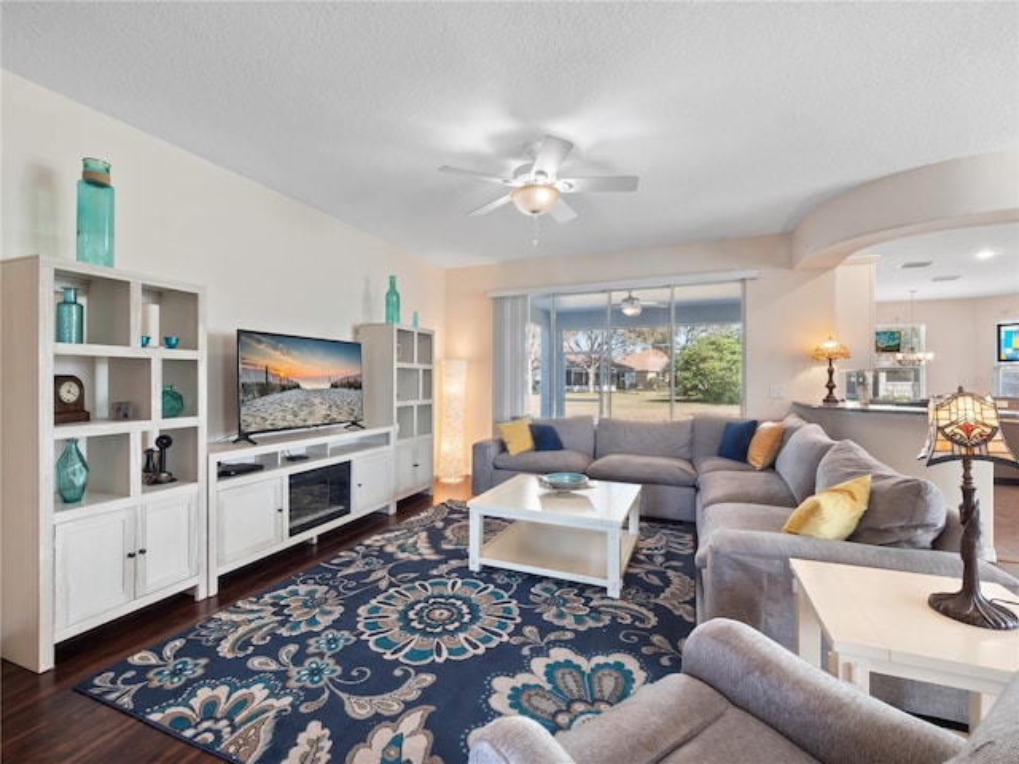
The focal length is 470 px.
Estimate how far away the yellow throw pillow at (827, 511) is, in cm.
189.2
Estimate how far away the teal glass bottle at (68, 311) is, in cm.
208.8
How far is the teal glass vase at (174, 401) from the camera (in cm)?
258.3
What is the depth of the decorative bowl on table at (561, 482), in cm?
318.8
